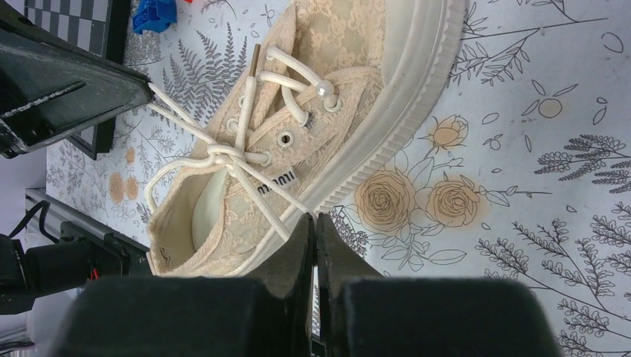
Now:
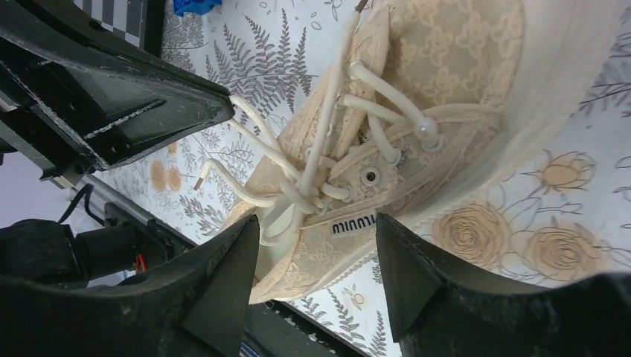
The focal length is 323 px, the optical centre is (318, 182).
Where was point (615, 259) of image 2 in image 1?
[490, 201]
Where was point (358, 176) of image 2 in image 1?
[274, 140]
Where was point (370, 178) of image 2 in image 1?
[285, 140]
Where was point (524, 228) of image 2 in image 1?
[424, 185]
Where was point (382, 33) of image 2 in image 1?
[289, 21]
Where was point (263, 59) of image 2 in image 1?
[212, 66]
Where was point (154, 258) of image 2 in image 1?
[109, 271]
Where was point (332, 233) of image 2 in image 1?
[258, 194]
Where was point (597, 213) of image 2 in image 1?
[474, 163]
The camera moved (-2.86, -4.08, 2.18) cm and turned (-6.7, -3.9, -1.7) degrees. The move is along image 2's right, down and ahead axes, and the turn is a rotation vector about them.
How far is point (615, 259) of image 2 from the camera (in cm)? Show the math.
Same point in image 1: (490, 201)
Lens distortion: small
Corrected for the turn = (490, 201) rotated by (6.7, 3.9, 1.7) degrees = (519, 169)
Shift in x = 519 - 615 = -96 px
Pixels from centre = 519 - 318 = 201 px
Depth = (focal length * move right - pixels from centre * move ahead) / shift = (323 * (-2.86) - 201 * 2.18) / (-96) = (-923.78 - 438.18) / (-96) = -1361.96 / (-96) = 14.2 cm
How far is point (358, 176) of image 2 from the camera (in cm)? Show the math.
Same point in image 1: (274, 140)
Lens distortion: small
Corrected for the turn = (274, 140) rotated by (6.7, 3.9, 1.7) degrees = (297, 100)
Shift in y = 100 - 176 = -76 px
Pixels from centre = 100 - 182 = -82 px
Depth = (focal length * move down - pixels from centre * move ahead) / shift = (323 * (-4.08) - (-82) * 2.18) / (-76) = (-1317.84 - (-178.76)) / (-76) = -1139.08 / (-76) = 15.0 cm
